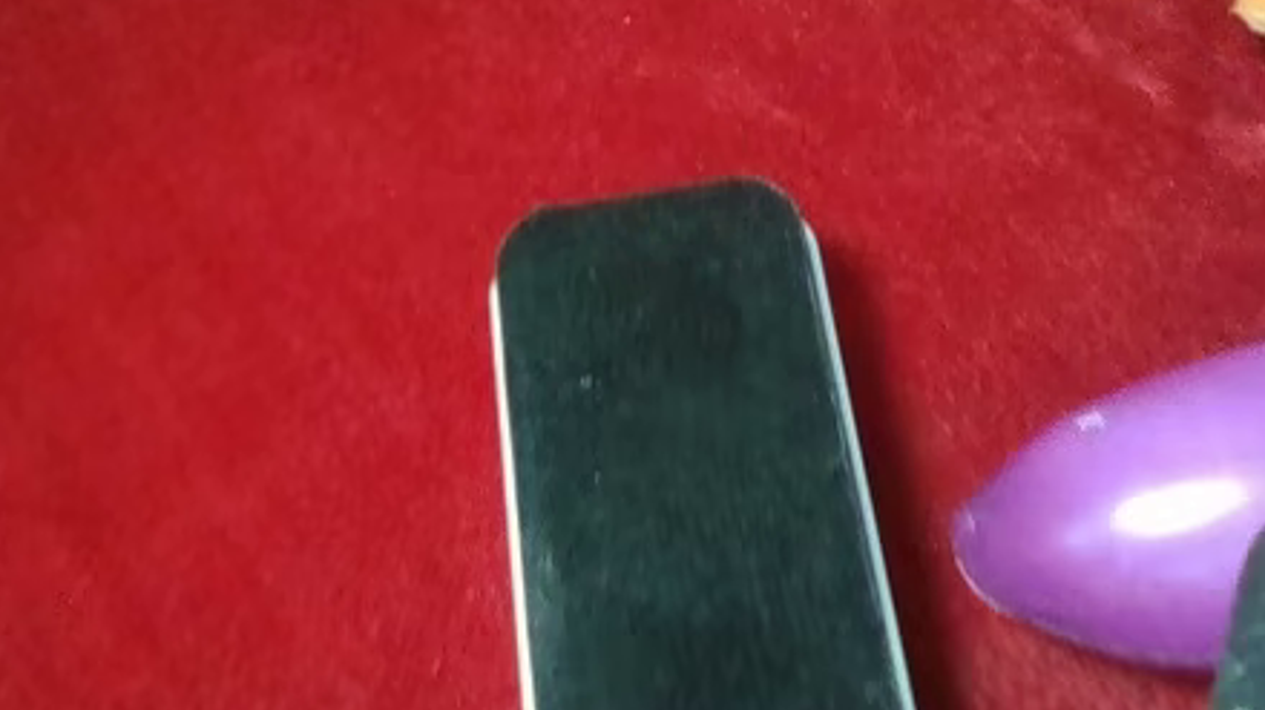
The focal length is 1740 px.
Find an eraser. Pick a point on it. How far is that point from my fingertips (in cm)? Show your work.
Where the fingertips would meet: at (528, 647), depth ≈ 12.4 cm
Eraser: at (708, 553), depth ≈ 30.1 cm
Ahead = object depth - fingertip depth = 30.1 - 12.4 = 17.7 cm
Right of the fingertips ≈ 3.6 cm
Down from the fingertips ≈ 2.7 cm
Total distance = √(ahead² + right² + down²) = √(17.7² + 3.6² + 2.7²) = 18.3 cm
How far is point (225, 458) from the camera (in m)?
0.364
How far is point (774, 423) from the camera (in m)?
0.316
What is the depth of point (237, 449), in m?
0.365
